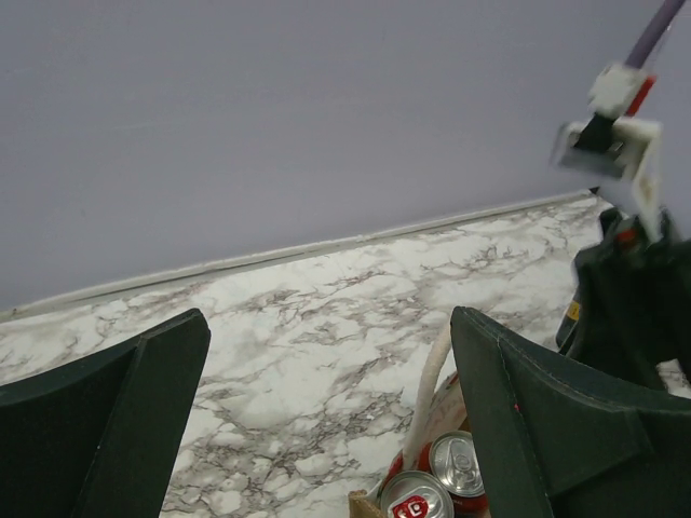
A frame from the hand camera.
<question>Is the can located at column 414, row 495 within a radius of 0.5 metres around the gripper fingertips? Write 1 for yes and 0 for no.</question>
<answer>1</answer>
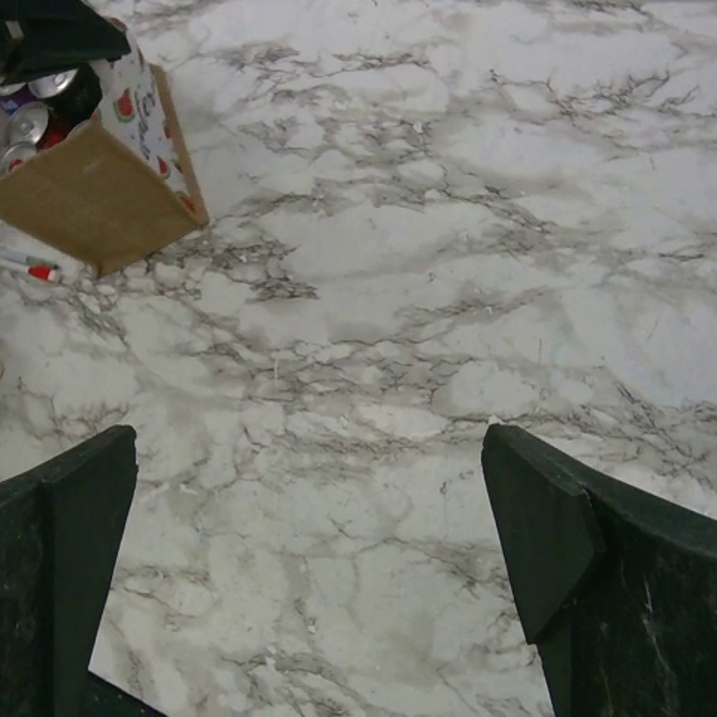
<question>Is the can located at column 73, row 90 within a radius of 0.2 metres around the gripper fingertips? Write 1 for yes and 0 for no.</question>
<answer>0</answer>
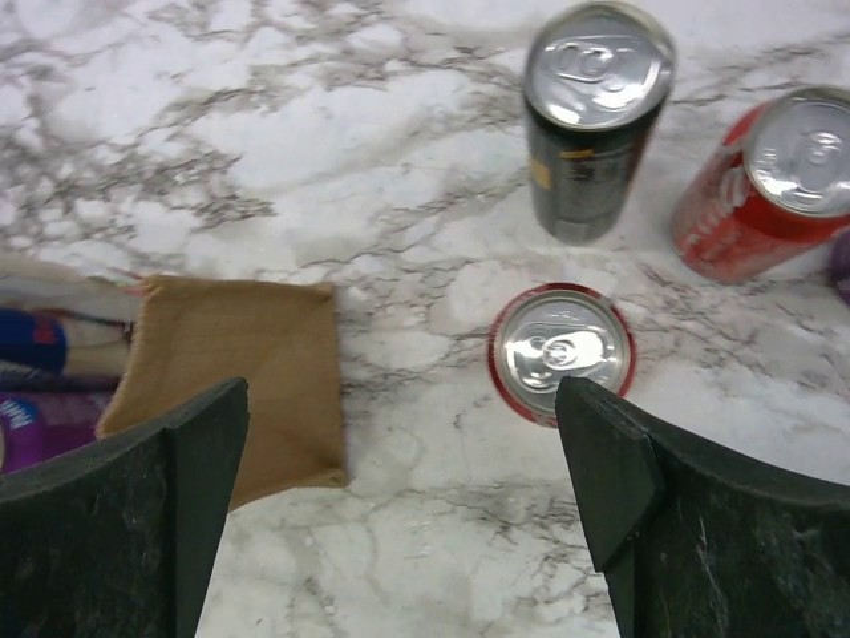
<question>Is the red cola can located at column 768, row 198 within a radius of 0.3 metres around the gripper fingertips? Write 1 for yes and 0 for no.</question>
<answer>1</answer>
